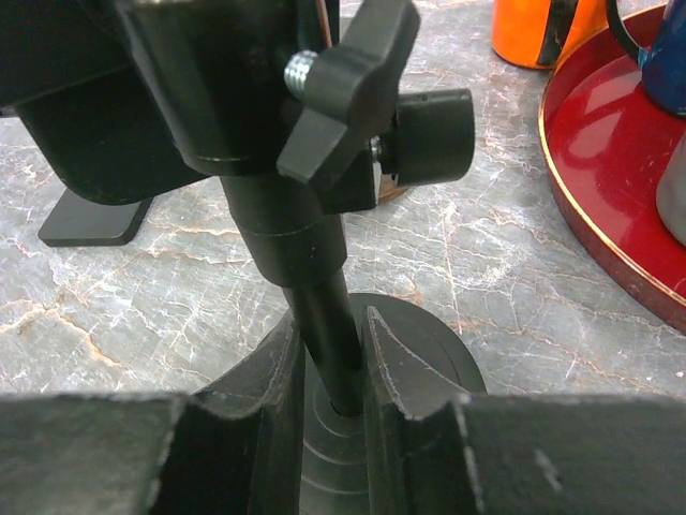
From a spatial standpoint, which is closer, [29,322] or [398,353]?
[398,353]

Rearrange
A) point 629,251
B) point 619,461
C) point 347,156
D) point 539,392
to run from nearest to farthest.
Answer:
point 619,461, point 347,156, point 539,392, point 629,251

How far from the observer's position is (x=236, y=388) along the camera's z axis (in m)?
0.079

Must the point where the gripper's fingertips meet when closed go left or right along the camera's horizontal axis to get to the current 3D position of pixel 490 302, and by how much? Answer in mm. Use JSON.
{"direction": "right", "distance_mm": 77}

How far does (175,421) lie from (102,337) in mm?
232

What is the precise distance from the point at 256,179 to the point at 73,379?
209mm

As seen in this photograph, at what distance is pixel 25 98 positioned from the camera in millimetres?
77

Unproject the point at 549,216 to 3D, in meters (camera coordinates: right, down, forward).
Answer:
(0.117, -0.024, 0.235)

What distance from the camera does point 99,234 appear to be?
0.274 metres

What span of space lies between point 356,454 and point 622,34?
292 millimetres

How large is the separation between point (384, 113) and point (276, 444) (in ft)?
0.195

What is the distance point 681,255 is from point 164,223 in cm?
29.6

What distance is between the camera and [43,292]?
26.2 centimetres

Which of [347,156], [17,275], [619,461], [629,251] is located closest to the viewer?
[619,461]

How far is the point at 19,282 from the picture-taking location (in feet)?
0.886

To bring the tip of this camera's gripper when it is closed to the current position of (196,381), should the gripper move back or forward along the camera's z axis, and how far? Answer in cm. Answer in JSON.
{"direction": "forward", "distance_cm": 6.0}

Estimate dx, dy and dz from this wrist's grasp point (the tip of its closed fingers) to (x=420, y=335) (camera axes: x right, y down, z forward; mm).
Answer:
(39, 15, 46)

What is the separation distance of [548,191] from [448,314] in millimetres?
103

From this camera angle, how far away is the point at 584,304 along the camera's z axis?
20.1 centimetres

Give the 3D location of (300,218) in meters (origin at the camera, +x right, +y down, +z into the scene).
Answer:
(-0.008, -0.008, 0.084)

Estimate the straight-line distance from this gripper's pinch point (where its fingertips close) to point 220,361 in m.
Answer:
0.094

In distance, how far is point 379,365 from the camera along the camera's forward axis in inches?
3.70

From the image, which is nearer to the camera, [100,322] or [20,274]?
[100,322]

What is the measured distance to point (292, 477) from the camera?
0.329 feet

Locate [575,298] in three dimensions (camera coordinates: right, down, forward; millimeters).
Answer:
(114, 20, 203)

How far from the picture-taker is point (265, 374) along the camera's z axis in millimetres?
88

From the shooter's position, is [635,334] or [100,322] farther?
[100,322]
